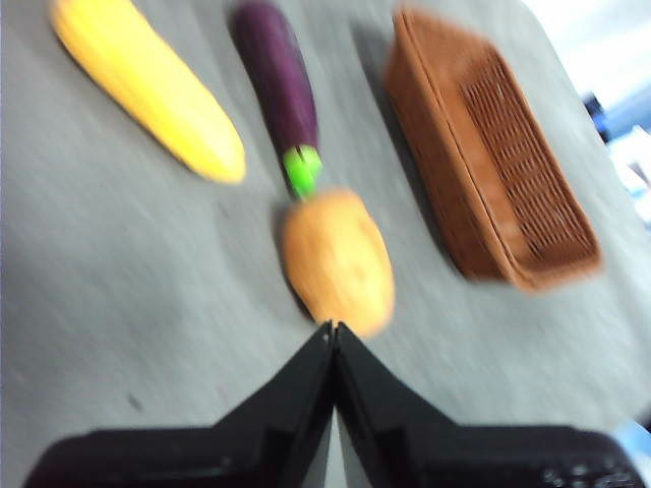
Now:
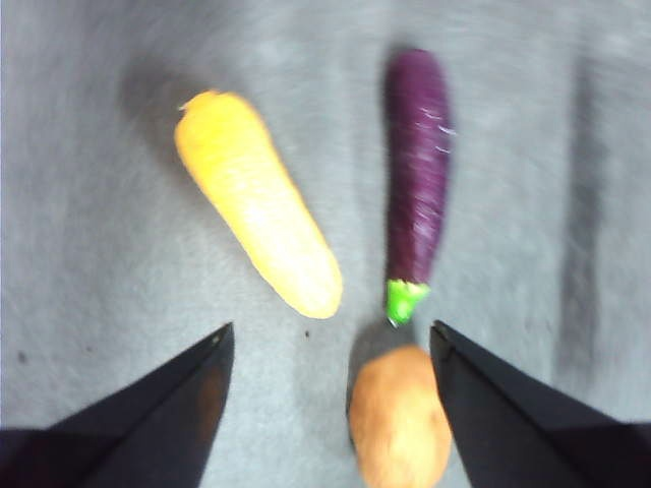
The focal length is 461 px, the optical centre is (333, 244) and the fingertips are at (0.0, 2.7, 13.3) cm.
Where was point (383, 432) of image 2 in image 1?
[325, 248]
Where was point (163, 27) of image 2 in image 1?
out of view
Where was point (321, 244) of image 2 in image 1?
[219, 108]
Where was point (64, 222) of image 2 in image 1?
out of view
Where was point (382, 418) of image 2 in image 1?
[320, 239]
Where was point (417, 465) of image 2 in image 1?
[365, 262]
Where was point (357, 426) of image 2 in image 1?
[299, 271]
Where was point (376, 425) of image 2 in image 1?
[316, 248]
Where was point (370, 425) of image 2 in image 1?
[311, 254]
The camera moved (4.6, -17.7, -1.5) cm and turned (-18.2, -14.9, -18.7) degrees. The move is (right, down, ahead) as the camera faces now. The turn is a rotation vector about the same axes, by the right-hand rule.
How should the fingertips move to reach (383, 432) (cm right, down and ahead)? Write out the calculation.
Match in image 1: (325, 248)
Lens distortion: small
Corrected for the turn = (325, 248) rotated by (18.2, 14.9, 18.7) degrees = (473, 114)
Shift in y = 114 - 432 = -318 px
Pixels from centre = 114 - 244 = -130 px
Depth = (focal length * move down - pixels from centre * move ahead) / shift = (461 * (-17.7) - (-130) * (-1.5)) / (-318) = (-8159.7 - 195) / (-318) = -8354.7 / (-318) = 26.3 cm
Right of the camera = (x - centre x) * depth / focal length = (383 - 333) * 26.3 / 461 = 2.9 cm
Down from the camera = (y - centre y) * depth / focal length = (432 - 244) * 26.3 / 461 = 10.7 cm
Offset = (right, down, depth) - fingertips = (2.9, 10.7, 26.3) - (0.0, 2.7, 13.3) = (2.9, 8.0, 13.0) cm
Between the fingers? no
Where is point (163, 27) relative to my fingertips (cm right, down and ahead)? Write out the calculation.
Match in image 1: out of view, so can't triangulate
Depth by eye: about 24.8 cm
Right of the camera = (x - centre x) * depth / focal length = (163 - 333) * 24.8 / 461 = -9.1 cm
Down from the camera = (y - centre y) * depth / focal length = (27 - 244) * 24.8 / 461 = -11.7 cm
Offset = (right, down, depth) - fingertips = (-9.1, -11.7, 24.8) - (0.0, 2.7, 13.3) = (-9.1, -14.4, 11.5) cm
Between the fingers? no
